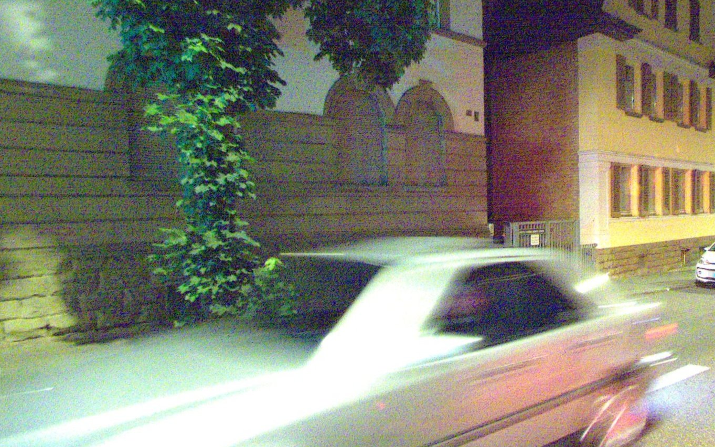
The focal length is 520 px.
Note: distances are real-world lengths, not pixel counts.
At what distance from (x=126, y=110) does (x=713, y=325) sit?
930cm

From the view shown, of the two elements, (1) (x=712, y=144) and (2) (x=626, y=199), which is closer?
(2) (x=626, y=199)

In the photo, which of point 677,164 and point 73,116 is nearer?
point 73,116

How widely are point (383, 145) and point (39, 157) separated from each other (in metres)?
5.34

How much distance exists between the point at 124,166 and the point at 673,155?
1674cm

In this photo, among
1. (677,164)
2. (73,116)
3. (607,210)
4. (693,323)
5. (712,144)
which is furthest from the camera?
(712,144)

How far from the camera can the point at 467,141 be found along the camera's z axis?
10909 millimetres

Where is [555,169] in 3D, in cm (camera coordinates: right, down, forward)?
(599, -158, 1524)

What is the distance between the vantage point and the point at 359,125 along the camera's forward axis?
9506mm

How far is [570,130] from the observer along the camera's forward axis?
14.8m

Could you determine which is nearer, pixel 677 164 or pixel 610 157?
pixel 610 157

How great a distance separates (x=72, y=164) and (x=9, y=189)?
71 cm

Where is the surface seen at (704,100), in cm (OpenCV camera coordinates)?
(1303, -446, 1851)

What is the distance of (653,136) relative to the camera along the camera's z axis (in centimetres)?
1587

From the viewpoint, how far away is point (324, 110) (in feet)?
29.3

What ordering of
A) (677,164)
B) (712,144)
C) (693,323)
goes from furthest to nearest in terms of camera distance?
1. (712,144)
2. (677,164)
3. (693,323)

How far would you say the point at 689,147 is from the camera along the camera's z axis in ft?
57.2

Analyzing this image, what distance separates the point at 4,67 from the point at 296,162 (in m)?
3.83

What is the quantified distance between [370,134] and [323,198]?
5.37 ft

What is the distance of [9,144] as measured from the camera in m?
6.47

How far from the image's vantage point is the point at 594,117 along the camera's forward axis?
14.2m

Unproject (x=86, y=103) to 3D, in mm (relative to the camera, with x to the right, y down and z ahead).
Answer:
(-3371, -1455, 6902)

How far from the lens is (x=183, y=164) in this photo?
16.1 feet
